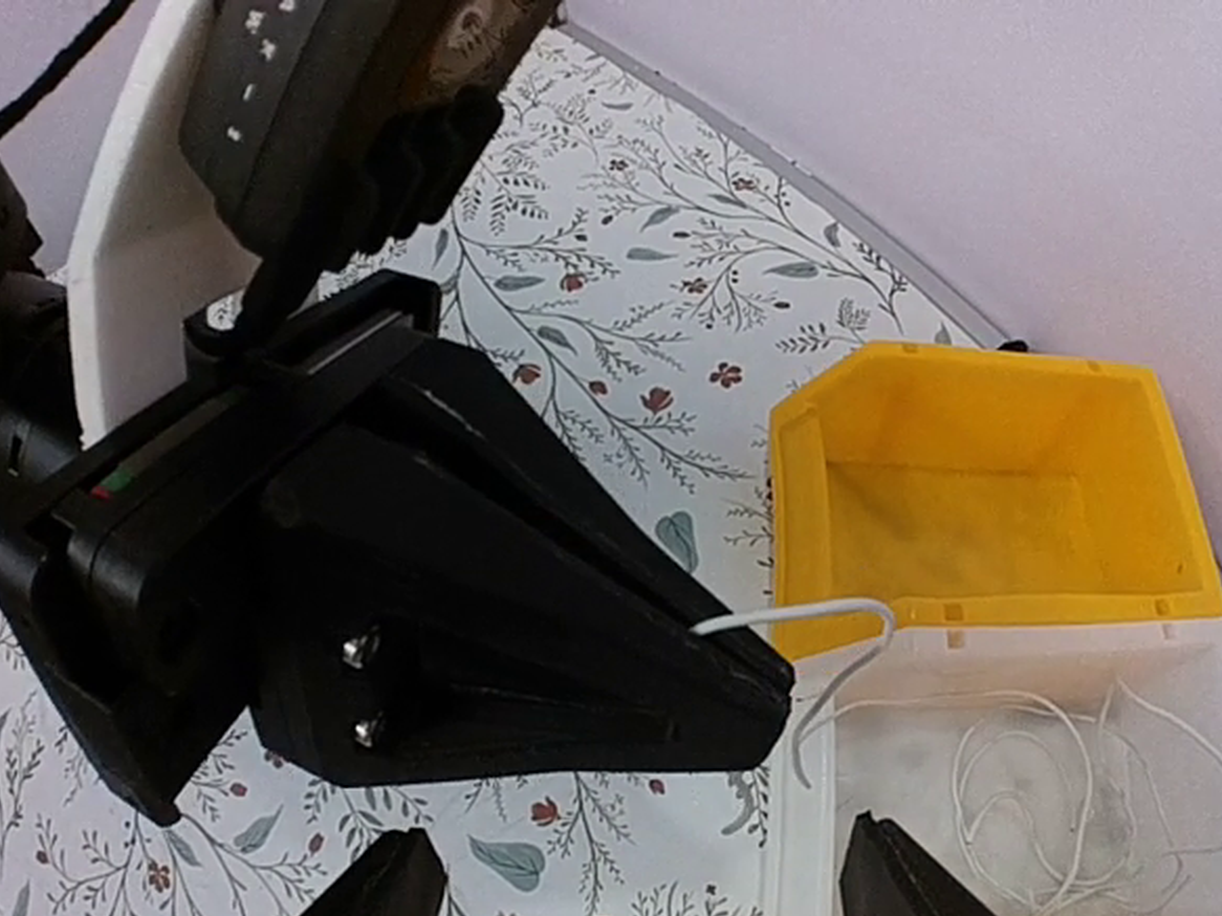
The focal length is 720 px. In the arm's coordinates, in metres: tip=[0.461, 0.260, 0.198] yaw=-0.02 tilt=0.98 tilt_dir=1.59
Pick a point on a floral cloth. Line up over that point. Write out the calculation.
Floral cloth: pixel (636, 271)
Going straight down, the gripper lands at: (669, 874)
Error right in the image: about -0.004 m
Error up in the image: about 0.330 m
Image right, in the arm's axes = (cos(yaw), sin(yaw)) = (cos(-0.02), sin(-0.02)) = (1.000, -0.020)
Image up, in the arm's axes = (-sin(yaw), cos(yaw)) = (0.020, 1.000)
Move = error right * image right + error up * image up = -0.004 * (1.000, -0.020) + 0.330 * (0.020, 1.000) = (0.003, 0.330) m
Goal = tip + move = (0.461, 0.260) + (0.003, 0.330) = (0.464, 0.590) m
Distance to move = sqrt(0.003^2 + 0.330^2) = 0.330 m
Lined up already (within 0.02 m)? 0.330 >= 0.02, so no
